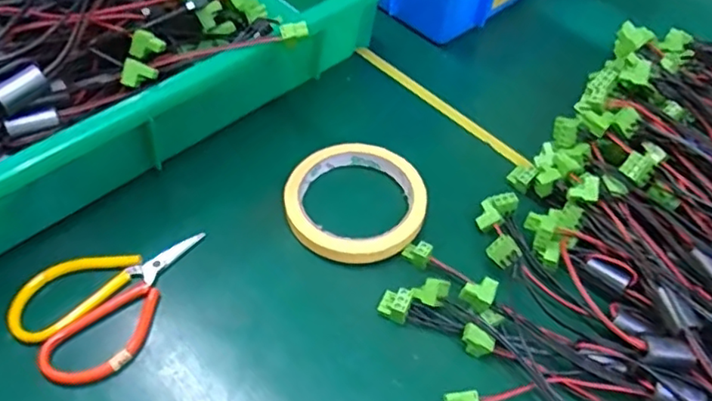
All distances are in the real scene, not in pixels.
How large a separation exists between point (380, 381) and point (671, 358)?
16.2cm

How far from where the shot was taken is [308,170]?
428 mm

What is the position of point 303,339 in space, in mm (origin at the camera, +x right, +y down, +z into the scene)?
(-31, 83, 362)

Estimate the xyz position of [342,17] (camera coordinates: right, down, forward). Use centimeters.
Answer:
(-1.0, -13.7, 45.2)

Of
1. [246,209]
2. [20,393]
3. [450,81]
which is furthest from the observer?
[450,81]

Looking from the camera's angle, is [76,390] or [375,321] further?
[375,321]

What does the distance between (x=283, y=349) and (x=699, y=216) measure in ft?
0.893

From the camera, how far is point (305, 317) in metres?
0.370

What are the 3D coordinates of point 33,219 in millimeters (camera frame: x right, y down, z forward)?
(-198, 11, 372)

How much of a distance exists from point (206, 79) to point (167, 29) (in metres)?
0.048

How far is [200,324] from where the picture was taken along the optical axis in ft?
1.181

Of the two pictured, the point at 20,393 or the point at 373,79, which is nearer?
the point at 20,393

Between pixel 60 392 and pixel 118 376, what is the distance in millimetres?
30

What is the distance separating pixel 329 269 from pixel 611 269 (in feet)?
0.588

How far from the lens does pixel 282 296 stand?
37.7 centimetres

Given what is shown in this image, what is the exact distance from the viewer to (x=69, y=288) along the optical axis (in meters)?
0.364

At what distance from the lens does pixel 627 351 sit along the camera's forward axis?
34.7 centimetres

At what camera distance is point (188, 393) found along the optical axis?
1.093 ft

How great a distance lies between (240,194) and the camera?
42.1cm

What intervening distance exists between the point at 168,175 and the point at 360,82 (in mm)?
173

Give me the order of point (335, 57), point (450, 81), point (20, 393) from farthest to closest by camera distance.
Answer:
point (450, 81), point (335, 57), point (20, 393)

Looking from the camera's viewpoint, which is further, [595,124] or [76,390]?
[595,124]

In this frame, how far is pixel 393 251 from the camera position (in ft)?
1.282
